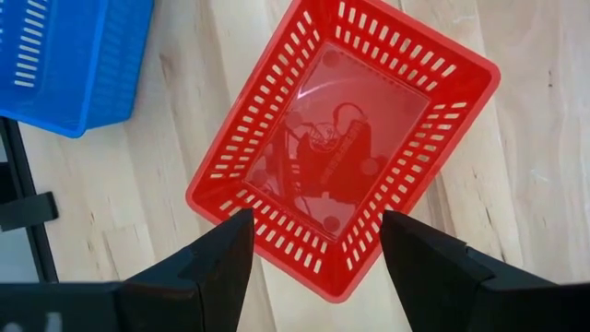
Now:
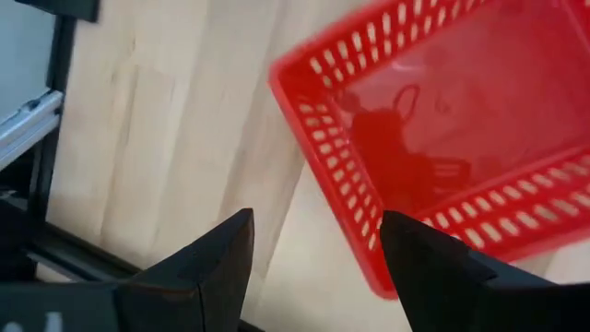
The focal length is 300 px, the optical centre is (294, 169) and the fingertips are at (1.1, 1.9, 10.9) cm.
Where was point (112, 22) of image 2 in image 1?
[69, 211]
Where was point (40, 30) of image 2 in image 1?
[18, 246]
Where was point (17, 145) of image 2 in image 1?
out of view
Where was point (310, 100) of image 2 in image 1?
[228, 195]
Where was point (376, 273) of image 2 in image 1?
[324, 288]
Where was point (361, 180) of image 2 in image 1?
[295, 225]
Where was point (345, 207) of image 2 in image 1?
[283, 256]
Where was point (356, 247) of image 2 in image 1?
[303, 279]
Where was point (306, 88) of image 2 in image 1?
[220, 190]
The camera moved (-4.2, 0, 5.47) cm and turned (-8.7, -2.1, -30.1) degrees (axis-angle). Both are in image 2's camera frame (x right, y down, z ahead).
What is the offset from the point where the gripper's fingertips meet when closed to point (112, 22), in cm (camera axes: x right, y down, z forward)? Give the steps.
Match in image 1: (69, 211)
Lens distortion: small
Corrected for the turn = (69, 211) rotated by (8.7, 2.1, 30.1) degrees = (102, 52)
Parallax in y = 52 - 22 = 30 px
Pixels from centre = 52 - 169 = -117 px
Depth = (focal length · move down - pixels from centre · move ahead) / parallax = (300 · 0 - (-117) · 5.47) / 30 = (0 - (-639.99)) / 30 = 639.99 / 30 = 21.3 cm
Right of the camera ≈ -13.2 cm
Down from the camera ≈ -10.6 cm
From the fingertips = (right, down, depth) - fingertips = (-13.2, -10.6, 21.3) - (1.1, 1.9, 10.9) = (-14.3, -12.5, 10.4) cm
Would the fingertips close on that exact spot? no
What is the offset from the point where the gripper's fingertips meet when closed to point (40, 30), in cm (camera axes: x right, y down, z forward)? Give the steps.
Match in image 1: (18, 246)
Lens distortion: small
Corrected for the turn = (18, 246) rotated by (8.7, 2.1, 30.1) degrees = (45, 58)
Parallax in y = 58 - 30 = 28 px
Pixels from centre = 58 - 169 = -111 px
Depth = (focal length · move down - pixels from centre · move ahead) / parallax = (300 · 0 - (-111) · 5.47) / 28 = (0 - (-607.17)) / 28 = 607.17 / 28 = 21.7 cm
Right of the camera ≈ -18.7 cm
Down from the camera ≈ -10.2 cm
From the fingertips = (right, down, depth) - fingertips = (-18.7, -10.2, 21.7) - (1.1, 1.9, 10.9) = (-19.8, -12.1, 10.8) cm
Would the fingertips close on that exact spot? no
